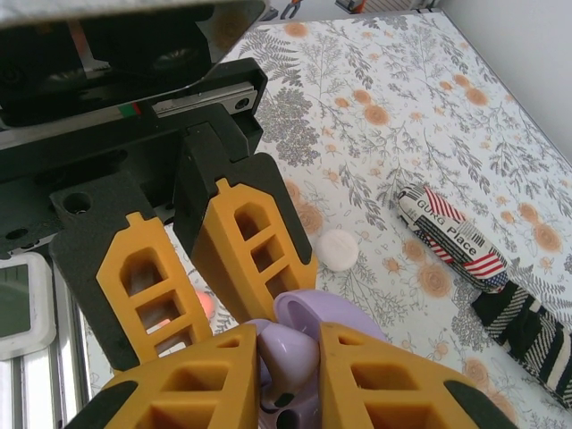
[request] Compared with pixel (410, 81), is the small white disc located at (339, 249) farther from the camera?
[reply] nope
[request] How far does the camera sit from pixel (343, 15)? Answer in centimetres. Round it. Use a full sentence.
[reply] The estimated depth of pixel (343, 15) from the camera is 73 centimetres.
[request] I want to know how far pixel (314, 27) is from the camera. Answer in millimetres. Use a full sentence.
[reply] Pixel (314, 27) has a depth from the camera of 619 millimetres.
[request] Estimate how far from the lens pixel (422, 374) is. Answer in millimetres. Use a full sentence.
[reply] The camera sees pixel (422, 374) at a depth of 66 millimetres.
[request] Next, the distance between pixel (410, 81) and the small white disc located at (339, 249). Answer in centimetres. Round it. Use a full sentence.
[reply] Taking depth into account, pixel (410, 81) and the small white disc located at (339, 249) are 36 centimetres apart.
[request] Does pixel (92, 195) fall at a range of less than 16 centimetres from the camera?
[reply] yep
